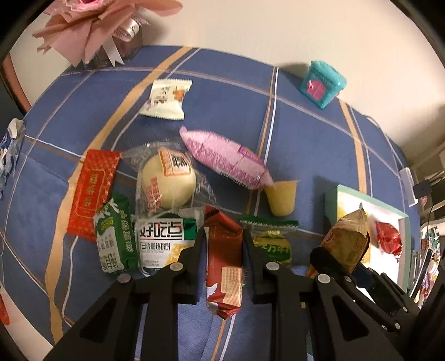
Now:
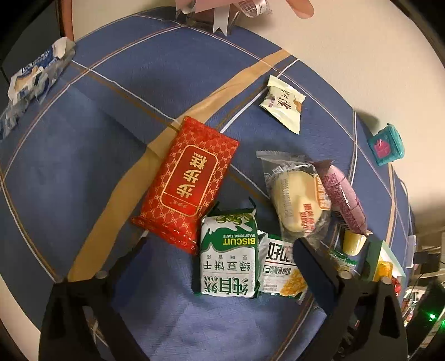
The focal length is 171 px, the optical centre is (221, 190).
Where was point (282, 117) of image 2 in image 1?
[162, 113]
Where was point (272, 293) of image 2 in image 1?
[155, 269]
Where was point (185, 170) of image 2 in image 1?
[87, 187]
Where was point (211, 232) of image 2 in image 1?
[96, 223]
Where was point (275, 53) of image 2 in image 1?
[173, 55]
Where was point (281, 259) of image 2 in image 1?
[156, 235]
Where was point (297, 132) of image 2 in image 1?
[181, 118]
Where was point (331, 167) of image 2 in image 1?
[183, 133]
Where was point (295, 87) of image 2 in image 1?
[185, 77]
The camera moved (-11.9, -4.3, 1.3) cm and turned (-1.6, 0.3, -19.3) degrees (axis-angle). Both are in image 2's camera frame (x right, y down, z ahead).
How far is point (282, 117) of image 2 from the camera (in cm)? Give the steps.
Match in image 1: (162, 113)
Lens distortion: too large to triangulate
Depth by eye ≈ 18.9 cm
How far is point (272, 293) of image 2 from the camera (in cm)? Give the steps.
Match in image 1: (155, 269)
Lens distortion: too large to triangulate
Depth by eye ≈ 11.9 cm
